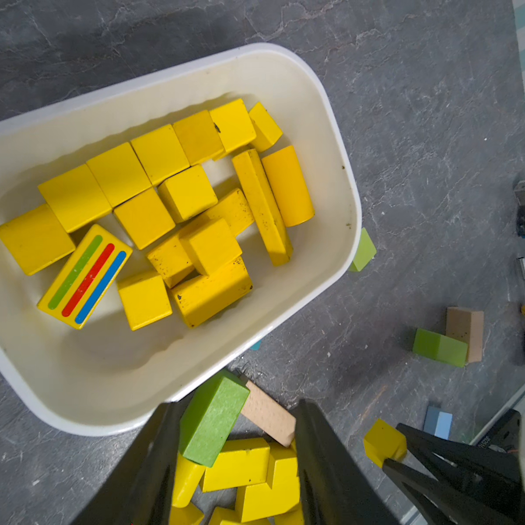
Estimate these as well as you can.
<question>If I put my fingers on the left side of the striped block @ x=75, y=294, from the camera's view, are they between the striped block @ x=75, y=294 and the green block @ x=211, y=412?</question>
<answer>No.</answer>
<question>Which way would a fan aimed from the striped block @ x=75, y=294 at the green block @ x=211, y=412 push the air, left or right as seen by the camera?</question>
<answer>Right.</answer>
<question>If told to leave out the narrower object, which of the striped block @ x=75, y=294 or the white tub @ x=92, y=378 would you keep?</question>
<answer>The white tub.</answer>
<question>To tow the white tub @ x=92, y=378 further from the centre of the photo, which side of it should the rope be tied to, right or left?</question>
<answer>Left.</answer>
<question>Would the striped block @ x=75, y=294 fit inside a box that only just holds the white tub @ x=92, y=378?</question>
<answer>Yes.</answer>
